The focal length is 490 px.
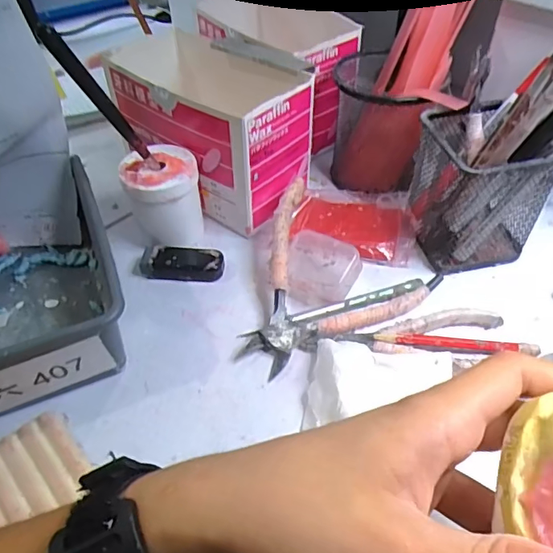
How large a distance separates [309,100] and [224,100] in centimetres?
12.1

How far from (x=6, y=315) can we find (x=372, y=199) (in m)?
0.296

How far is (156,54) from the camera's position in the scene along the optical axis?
66.9 cm

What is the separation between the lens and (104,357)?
11.27 inches

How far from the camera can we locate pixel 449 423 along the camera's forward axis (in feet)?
0.538

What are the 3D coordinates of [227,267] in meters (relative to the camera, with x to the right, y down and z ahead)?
(-0.038, -0.007, 0.374)

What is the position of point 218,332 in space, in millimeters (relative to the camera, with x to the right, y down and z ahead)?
(-40, 39, 335)

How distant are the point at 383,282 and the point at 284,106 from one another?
0.147m

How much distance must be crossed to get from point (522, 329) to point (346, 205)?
168mm

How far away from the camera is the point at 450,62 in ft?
1.198

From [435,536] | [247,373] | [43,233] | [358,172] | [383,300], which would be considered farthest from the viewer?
[358,172]

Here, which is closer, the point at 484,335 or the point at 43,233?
the point at 484,335

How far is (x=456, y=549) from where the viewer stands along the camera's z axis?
142mm

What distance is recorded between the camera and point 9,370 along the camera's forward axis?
258 millimetres

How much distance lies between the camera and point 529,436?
0.163m

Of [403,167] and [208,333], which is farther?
[403,167]

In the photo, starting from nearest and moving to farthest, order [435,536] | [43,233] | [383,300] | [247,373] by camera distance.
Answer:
[435,536] < [247,373] < [383,300] < [43,233]

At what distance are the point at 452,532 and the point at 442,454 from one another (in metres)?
0.024

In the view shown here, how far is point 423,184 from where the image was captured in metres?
0.379

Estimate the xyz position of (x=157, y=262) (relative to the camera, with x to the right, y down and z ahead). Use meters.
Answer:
(-0.088, -0.010, 0.359)

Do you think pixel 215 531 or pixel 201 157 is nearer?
pixel 215 531

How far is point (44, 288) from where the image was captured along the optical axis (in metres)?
0.354

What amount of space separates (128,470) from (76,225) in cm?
24.3
